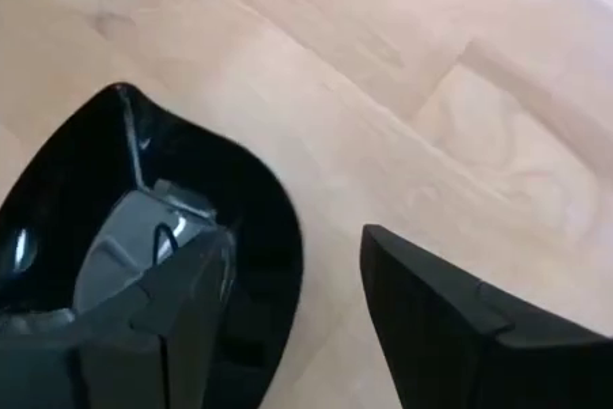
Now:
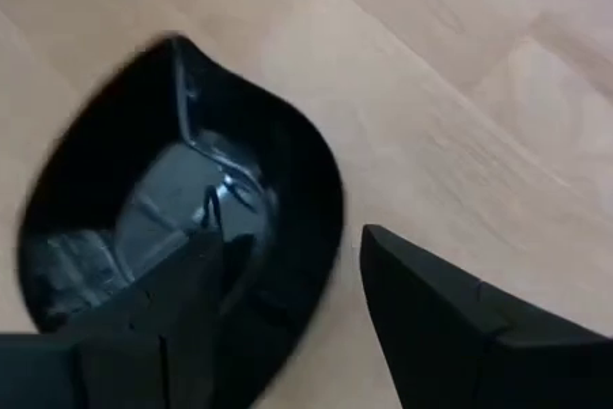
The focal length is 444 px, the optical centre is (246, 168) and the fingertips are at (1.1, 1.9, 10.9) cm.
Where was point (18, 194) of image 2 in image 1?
out of view
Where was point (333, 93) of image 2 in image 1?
[282, 130]
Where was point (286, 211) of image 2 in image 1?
[244, 250]
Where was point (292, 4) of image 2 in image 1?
[238, 46]
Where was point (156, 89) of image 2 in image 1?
[108, 136]
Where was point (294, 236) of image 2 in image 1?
[255, 275]
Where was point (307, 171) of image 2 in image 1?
[263, 210]
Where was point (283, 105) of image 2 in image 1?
[233, 147]
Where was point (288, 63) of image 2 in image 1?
[236, 103]
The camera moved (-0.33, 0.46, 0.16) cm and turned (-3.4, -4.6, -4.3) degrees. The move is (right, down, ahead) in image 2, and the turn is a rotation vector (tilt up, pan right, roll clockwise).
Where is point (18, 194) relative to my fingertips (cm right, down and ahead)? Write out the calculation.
Same point in image 1: out of view, so can't triangulate
Estimated depth ≈ 14.9 cm
Right of the camera = (x − centre x) × depth ÷ focal length = (18 − 246) × 14.9 ÷ 444 = -7.7 cm
Down from the camera = (y − centre y) × depth ÷ focal length = (194 − 168) × 14.9 ÷ 444 = 0.9 cm
From the fingertips = (right, down, depth) − fingertips = (-7.7, 0.9, 14.9) − (1.1, 1.9, 10.9) = (-8.8, -1.0, 4.0) cm
Between the fingers? no
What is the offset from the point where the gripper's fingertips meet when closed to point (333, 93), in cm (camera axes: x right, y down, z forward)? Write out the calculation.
Same point in image 1: (282, 130)
Lens distortion: small
Corrected for the turn = (282, 130) rotated by (3.4, 4.6, 4.3) degrees = (322, 107)
Parallax in y = 107 − 93 = 14 px
Pixels from centre = 107 − 168 = -61 px
Depth = (focal length × move down − pixels from centre × move ahead) ÷ parallax = (444 × 0.46 − (-61) × 0.16) ÷ 14 = (204.24 − (-9.76)) ÷ 14 = 214 ÷ 14 = 15.3 cm
Right of the camera = (x − centre x) × depth ÷ focal length = (333 − 246) × 15.3 ÷ 444 = 3.0 cm
Down from the camera = (y − centre y) × depth ÷ focal length = (93 − 168) × 15.3 ÷ 444 = -2.6 cm
From the fingertips = (right, down, depth) − fingertips = (3.0, -2.6, 15.3) − (1.1, 1.9, 10.9) = (1.9, -4.5, 4.4) cm
Between the fingers? no
